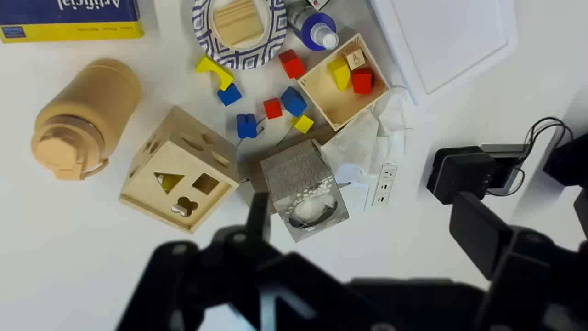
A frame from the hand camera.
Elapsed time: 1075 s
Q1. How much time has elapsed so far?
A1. 1075 seconds

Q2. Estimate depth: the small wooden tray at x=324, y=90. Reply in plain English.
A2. Its depth is about 66.7 centimetres.

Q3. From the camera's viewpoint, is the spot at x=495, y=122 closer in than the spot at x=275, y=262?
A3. No

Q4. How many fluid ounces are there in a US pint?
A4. There are 16 US fluid ounces in a US pint.

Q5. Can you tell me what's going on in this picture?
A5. A robot gripper is over a white table scattered with colourful blocks, a wooden shape-sorter box, a tan bottle, a patterned plate or bowl, a power strip and other odds and ends.

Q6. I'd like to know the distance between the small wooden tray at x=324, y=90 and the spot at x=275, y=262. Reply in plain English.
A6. Just about 60.2 centimetres.

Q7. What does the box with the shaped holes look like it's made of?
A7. It looks like it's made of light-coloured wood.

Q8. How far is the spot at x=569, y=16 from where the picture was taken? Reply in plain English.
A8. It's about 70.6 centimetres away.

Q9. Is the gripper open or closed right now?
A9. It looks open.

